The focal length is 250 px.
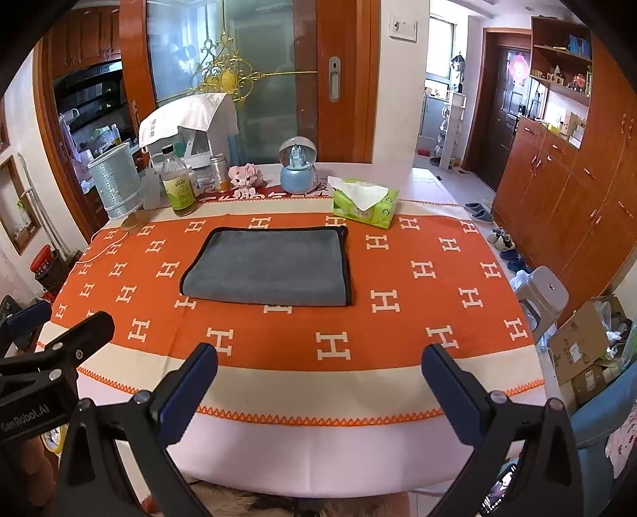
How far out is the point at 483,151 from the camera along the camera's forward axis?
240.1 centimetres

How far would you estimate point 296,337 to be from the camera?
35.7cm

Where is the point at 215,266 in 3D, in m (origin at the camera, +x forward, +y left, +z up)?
(0.441, 0.199, 0.014)

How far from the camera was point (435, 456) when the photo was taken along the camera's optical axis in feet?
0.74

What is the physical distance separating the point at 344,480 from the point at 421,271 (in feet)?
1.25

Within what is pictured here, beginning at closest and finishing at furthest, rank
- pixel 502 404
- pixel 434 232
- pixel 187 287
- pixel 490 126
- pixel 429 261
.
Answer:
1. pixel 502 404
2. pixel 187 287
3. pixel 429 261
4. pixel 434 232
5. pixel 490 126

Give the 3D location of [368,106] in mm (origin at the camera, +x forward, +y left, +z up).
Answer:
(656, -163, 552)

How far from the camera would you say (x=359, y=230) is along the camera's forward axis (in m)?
0.53

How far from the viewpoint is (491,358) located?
31.2 cm

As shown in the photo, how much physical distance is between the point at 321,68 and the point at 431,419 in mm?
925

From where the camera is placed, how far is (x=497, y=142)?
6.840 ft

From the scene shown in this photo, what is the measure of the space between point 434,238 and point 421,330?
25.3 cm

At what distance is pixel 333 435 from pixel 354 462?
47mm

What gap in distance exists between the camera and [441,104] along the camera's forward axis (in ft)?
7.86

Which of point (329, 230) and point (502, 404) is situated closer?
point (502, 404)

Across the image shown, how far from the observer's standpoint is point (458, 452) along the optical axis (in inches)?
8.77

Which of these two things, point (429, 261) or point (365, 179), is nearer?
point (429, 261)

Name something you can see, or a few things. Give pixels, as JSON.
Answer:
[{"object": "stool", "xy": [543, 292]}]
